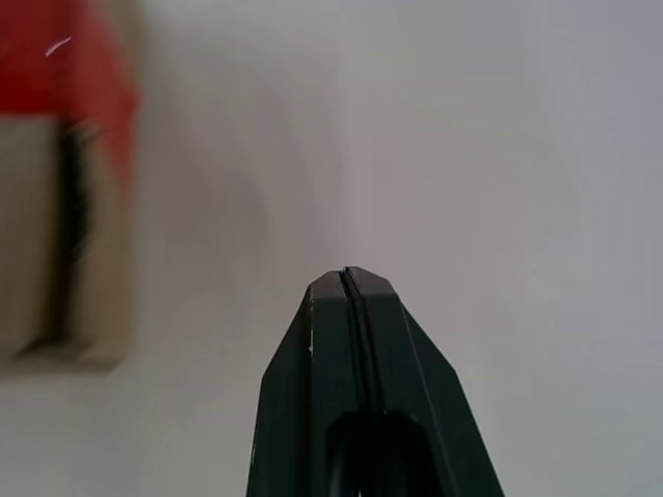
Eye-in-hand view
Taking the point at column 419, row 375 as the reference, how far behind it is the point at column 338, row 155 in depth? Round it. Approximately 4 inches.
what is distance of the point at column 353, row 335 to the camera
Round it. Maybe 3 inches.
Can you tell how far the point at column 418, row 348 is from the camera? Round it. Maybe 3 inches.
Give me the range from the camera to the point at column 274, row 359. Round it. 3 inches.
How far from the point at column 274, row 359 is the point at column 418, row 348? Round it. About 1 inch.
